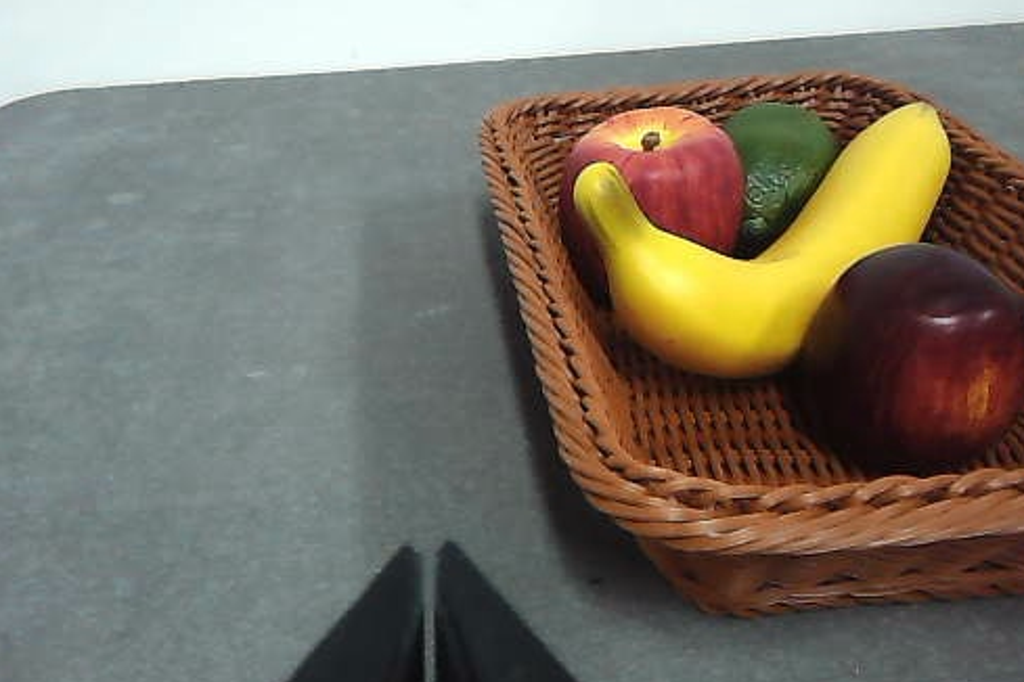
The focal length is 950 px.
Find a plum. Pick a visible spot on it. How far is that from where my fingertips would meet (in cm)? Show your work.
Where the fingertips would meet: at (438, 572), depth ≈ 12.3 cm
Plum: at (918, 358), depth ≈ 26.2 cm
Forward = object depth - fingertip depth = 26.2 - 12.3 = 13.9 cm
Right of the fingertips ≈ 13.2 cm
Down from the fingertips ≈ -2.6 cm
Distance = √(forward² + right² + down²) = √(13.9² + 13.2² + (-2.6)²) = 19.3 cm
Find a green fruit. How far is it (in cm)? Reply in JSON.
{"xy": [784, 160], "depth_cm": 38.2}
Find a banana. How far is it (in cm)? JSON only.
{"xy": [775, 254], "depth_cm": 33.0}
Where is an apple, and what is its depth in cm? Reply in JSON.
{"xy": [662, 176], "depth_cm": 33.9}
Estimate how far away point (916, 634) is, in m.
0.252
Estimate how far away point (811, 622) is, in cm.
25.7
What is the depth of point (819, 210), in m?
0.347
